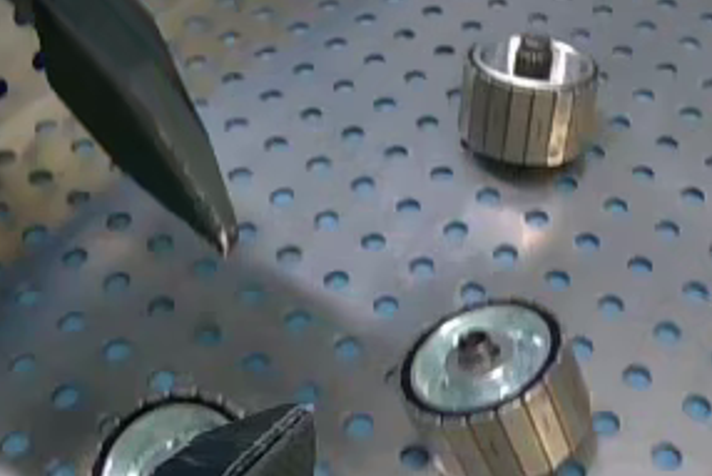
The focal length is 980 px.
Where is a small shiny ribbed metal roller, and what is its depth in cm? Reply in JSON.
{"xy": [491, 382], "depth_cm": 19.0}
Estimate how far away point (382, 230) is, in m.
0.250
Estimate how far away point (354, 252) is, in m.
0.245
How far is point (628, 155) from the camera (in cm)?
26.8
